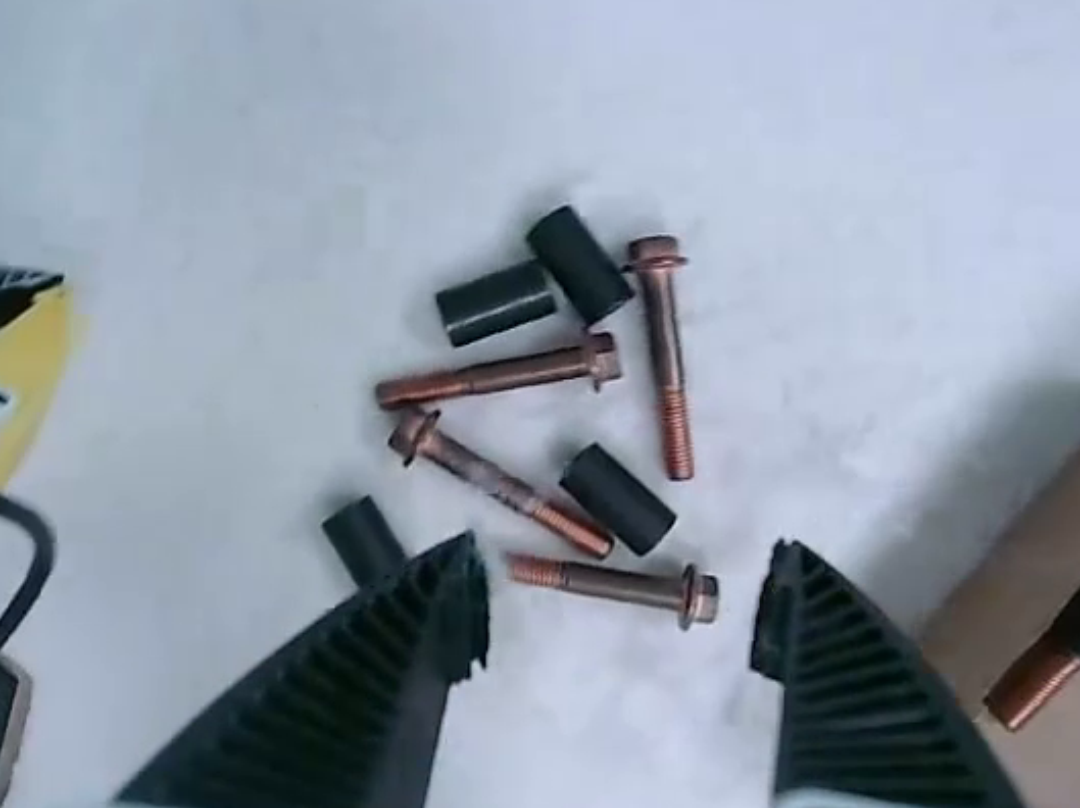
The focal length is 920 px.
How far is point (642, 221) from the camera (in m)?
0.280
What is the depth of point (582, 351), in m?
0.266
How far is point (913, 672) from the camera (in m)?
0.097
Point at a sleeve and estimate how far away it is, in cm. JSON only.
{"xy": [619, 496], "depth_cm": 26.2}
